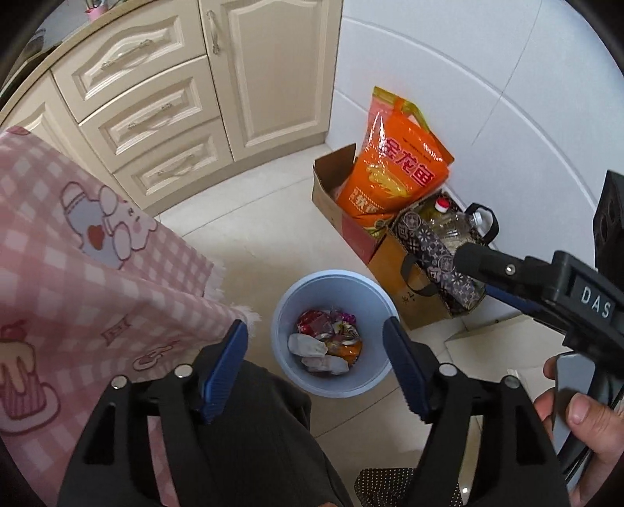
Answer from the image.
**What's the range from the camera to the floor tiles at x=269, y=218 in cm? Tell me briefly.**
I'd estimate 83 cm.

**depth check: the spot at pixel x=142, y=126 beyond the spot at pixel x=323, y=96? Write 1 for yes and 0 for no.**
0

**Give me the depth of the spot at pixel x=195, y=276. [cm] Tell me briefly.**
Depth: 29 cm.

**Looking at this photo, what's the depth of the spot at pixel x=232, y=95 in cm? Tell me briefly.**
The camera is 57 cm from the spot at pixel x=232, y=95.

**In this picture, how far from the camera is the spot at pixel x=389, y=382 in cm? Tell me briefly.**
Estimated at 64 cm.

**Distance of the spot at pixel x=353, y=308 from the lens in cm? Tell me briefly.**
The depth is 60 cm.

